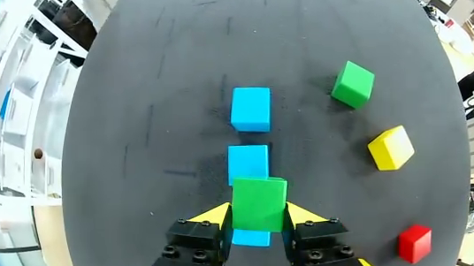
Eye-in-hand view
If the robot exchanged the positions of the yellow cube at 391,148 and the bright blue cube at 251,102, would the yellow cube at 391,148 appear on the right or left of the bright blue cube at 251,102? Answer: left
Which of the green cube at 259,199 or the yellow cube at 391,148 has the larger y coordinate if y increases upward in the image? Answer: the yellow cube
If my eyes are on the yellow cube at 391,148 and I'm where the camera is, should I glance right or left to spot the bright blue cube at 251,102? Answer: left
